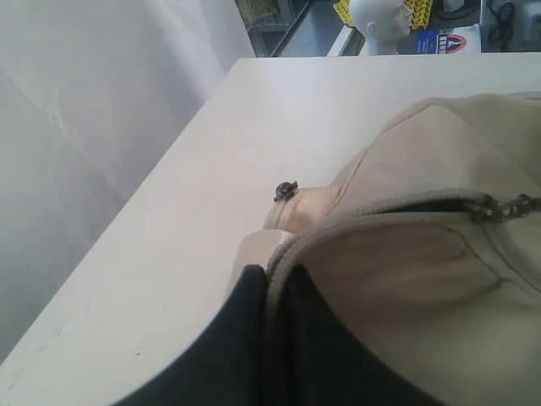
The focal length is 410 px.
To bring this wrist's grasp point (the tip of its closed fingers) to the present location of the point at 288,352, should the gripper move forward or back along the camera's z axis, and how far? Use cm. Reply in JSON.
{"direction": "back", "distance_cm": 3.1}

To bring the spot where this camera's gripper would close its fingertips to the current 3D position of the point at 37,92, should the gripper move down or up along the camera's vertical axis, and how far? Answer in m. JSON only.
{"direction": "up", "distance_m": 0.146}

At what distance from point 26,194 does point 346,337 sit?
0.54 metres

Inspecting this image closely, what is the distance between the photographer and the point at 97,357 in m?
0.40

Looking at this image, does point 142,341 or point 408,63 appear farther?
point 408,63

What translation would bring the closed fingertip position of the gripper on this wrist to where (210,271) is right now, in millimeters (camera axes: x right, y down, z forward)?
(-63, 58, 313)

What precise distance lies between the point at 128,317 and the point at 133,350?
4.1 centimetres

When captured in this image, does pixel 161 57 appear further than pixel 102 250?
Yes

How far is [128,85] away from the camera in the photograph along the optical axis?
0.65m

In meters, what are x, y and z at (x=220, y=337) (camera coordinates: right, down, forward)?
(-0.009, 0.029, 0.079)

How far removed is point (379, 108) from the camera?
531mm

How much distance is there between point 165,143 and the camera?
72.6 centimetres

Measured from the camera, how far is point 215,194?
0.52 m

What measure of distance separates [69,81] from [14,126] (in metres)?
0.10

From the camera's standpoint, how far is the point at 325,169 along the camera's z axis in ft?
1.59

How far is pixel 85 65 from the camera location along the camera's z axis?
0.58m

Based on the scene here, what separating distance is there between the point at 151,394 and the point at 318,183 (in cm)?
41.7

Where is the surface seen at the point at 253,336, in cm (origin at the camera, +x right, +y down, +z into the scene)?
(-0.3, 2.9, 8.1)

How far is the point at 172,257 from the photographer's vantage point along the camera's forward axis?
0.46 m

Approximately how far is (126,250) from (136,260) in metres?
0.03

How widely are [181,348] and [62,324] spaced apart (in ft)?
0.51

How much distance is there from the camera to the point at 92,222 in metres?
0.61

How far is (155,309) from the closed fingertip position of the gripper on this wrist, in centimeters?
33.4

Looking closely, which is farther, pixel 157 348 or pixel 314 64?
pixel 314 64

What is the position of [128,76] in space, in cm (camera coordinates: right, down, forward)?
(-21.7, -16.7, 64.8)
